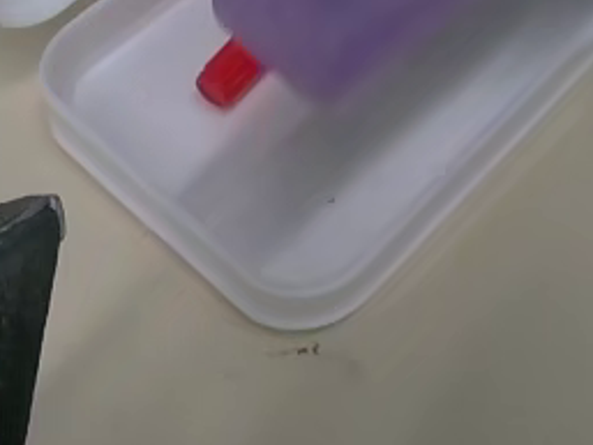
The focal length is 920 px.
The z-distance from the camera to the spot at pixel (273, 328) is 185 millimeters.
Measured from the camera, the closer of the spot at pixel (8, 344) and the spot at pixel (534, 155) is the spot at pixel (8, 344).
Straight-line distance, the spot at pixel (273, 328) to the spot at pixel (234, 296): 10 millimeters.
The spot at pixel (499, 68) has a depth from the camera of 208 millimeters.
The spot at pixel (564, 114) sits 207 millimeters from the camera.
The spot at pixel (234, 296) has a depth from the camera of 186 millimeters.
